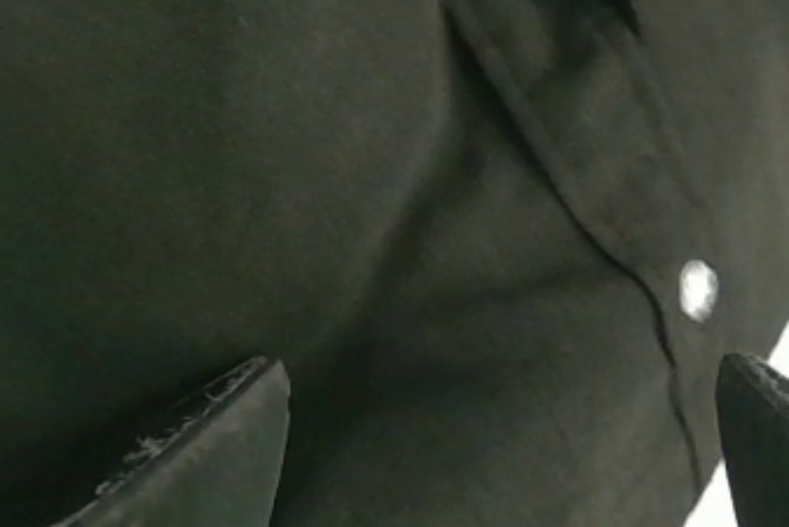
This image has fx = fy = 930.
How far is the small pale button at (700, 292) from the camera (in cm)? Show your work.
Physical span ≈ 1.5 cm
Edge pixels: (700, 261), (700, 322)
Span in pixels = 322 − 261 = 61 px
Depth = focal length × physical span / span in pixels = 930 × 1.5 / 61 = 22.9 cm
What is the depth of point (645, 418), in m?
0.206
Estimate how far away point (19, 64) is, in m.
0.109
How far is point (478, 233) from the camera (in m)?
0.176
